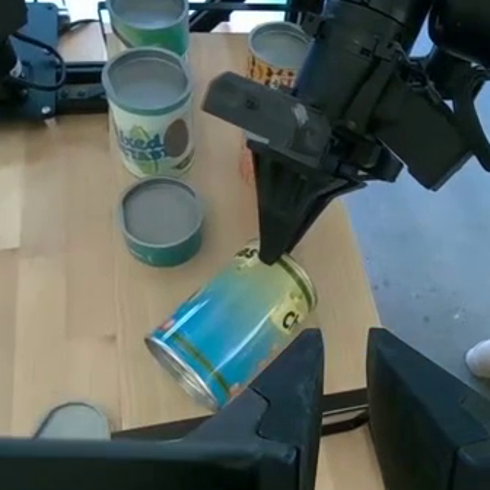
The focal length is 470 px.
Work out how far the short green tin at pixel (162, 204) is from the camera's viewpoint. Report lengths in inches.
14.3 in

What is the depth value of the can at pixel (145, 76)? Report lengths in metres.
0.350 m

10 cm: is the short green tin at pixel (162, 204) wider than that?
no

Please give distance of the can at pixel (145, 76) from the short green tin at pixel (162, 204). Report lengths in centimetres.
9.6 cm

